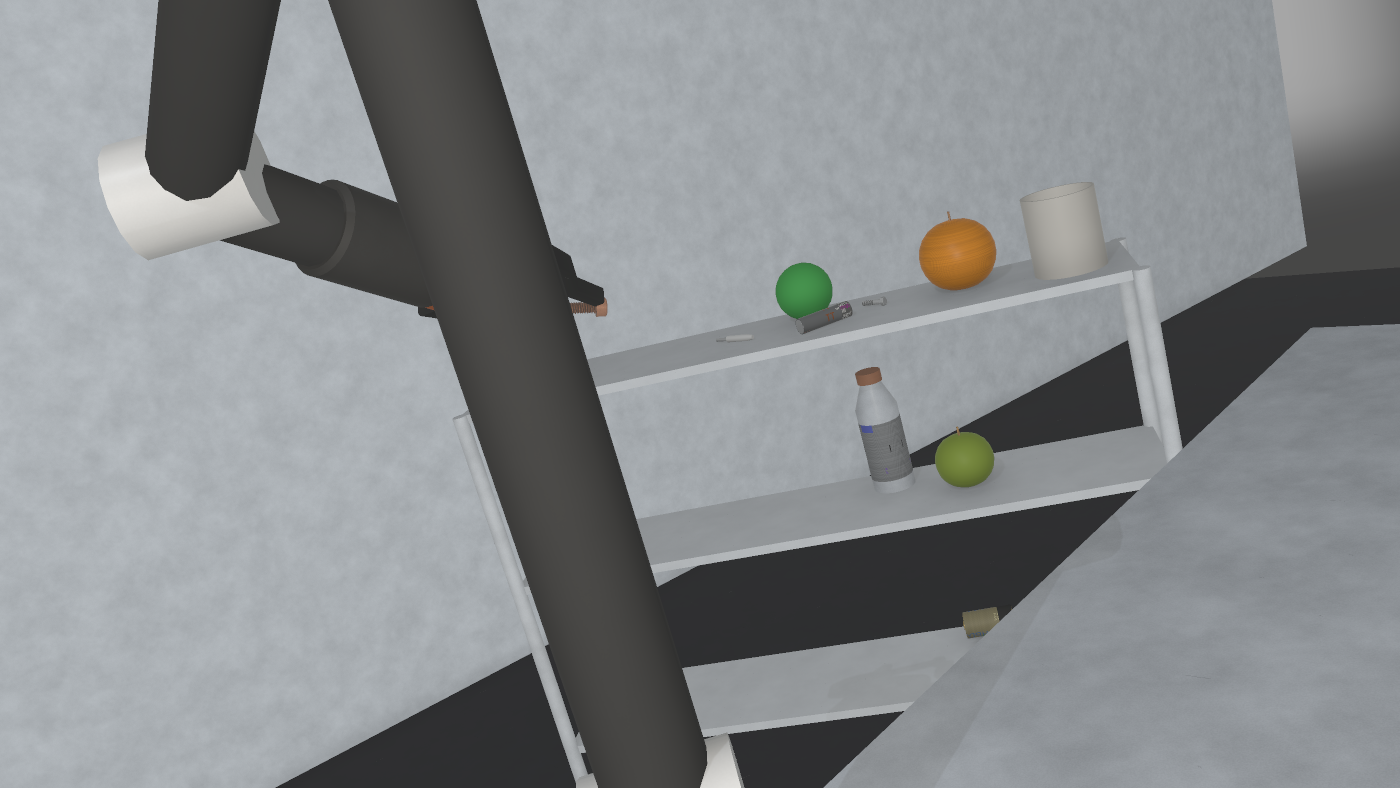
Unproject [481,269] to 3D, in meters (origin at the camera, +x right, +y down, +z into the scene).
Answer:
(-0.068, -0.039, 0.361)

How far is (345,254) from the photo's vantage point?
59.3cm

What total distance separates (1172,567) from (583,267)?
7.540ft

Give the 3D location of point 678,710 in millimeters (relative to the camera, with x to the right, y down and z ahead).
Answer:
(-8, 113, 418)

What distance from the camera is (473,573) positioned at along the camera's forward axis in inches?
110.94

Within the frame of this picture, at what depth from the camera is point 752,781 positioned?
2.128 meters

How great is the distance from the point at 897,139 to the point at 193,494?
2.140 meters

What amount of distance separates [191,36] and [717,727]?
1.157 meters

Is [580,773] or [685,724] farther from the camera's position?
[580,773]

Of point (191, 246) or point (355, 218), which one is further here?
point (355, 218)

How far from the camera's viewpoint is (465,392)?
1.264 feet

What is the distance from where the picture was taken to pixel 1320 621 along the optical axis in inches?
25.10

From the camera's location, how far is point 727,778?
427 mm

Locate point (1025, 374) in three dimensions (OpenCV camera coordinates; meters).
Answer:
(1.057, -0.063, 3.789)

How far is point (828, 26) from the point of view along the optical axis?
3269 millimetres

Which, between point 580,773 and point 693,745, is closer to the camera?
point 693,745

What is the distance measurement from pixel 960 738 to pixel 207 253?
87.51 inches

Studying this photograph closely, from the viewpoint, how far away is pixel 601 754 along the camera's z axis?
417 millimetres

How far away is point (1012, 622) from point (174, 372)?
2147 millimetres

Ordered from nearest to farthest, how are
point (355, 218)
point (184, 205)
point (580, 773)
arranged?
point (184, 205) < point (355, 218) < point (580, 773)

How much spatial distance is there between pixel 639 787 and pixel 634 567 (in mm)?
82

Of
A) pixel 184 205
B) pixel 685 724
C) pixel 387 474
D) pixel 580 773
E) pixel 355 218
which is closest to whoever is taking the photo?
pixel 685 724

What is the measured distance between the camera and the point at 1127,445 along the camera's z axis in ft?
4.409
